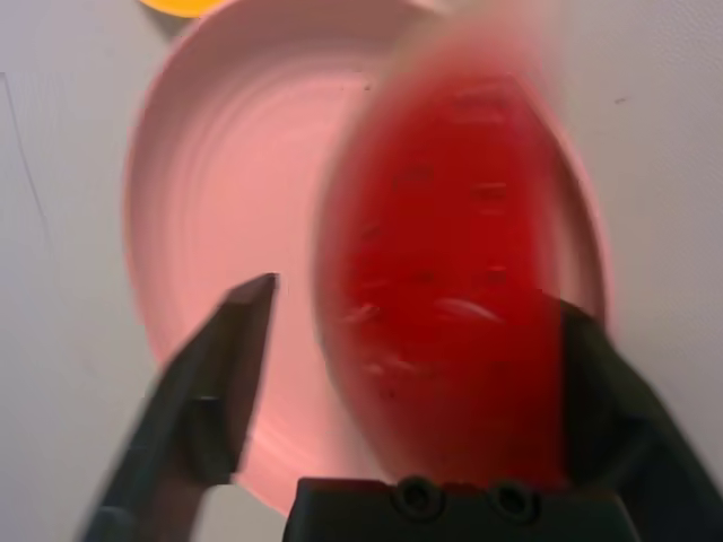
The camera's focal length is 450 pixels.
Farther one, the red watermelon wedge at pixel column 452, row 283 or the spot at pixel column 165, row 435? The red watermelon wedge at pixel column 452, row 283 is the farther one.
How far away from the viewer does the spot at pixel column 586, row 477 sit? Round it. That's 9 centimetres.
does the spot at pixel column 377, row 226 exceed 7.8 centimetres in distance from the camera Yes.
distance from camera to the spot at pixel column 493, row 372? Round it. About 11 centimetres from the camera.
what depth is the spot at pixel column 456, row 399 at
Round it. Around 11 centimetres.
